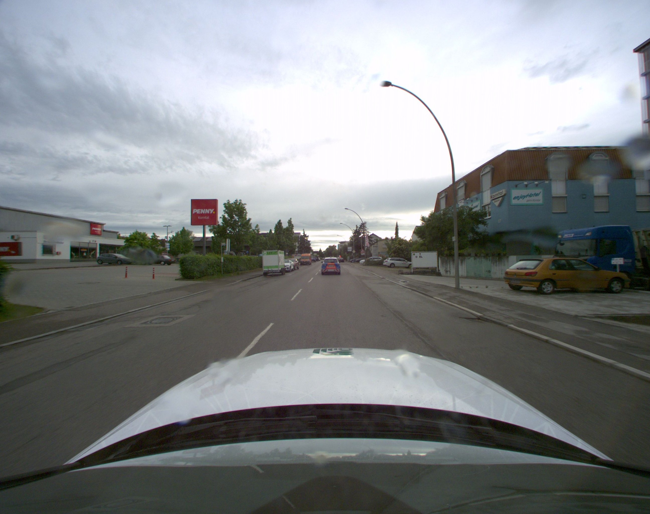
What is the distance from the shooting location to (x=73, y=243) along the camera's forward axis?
37.3m

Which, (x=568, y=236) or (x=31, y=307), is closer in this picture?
(x=31, y=307)

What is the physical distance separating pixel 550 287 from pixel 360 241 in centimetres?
6698

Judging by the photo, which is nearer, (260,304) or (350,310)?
(350,310)

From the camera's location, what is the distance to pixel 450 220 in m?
23.7

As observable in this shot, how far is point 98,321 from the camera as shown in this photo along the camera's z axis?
664 centimetres

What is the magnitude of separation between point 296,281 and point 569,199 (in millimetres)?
25269

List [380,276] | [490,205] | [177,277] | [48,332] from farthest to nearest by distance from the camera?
[490,205]
[380,276]
[177,277]
[48,332]

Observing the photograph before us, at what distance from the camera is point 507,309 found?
6956mm

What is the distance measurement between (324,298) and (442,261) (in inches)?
645

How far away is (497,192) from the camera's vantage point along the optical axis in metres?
23.2

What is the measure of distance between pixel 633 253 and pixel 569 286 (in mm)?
7450

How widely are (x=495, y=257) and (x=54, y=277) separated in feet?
108

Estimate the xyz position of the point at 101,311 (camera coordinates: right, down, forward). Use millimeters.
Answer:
(-7174, 1732, 7653)

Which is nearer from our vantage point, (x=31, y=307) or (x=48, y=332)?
(x=48, y=332)

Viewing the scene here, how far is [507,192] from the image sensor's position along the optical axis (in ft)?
72.0

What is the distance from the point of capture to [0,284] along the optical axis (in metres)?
6.92

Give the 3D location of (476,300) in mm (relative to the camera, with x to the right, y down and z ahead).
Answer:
(5031, 1524, 8347)

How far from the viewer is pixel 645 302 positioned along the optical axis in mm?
7417

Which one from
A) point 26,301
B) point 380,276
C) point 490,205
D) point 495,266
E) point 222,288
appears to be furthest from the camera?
point 490,205

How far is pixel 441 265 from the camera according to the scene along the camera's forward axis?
2181 cm

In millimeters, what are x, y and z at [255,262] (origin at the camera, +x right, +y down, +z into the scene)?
(-9278, 823, 30553)

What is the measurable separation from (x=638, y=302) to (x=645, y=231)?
35.0 ft
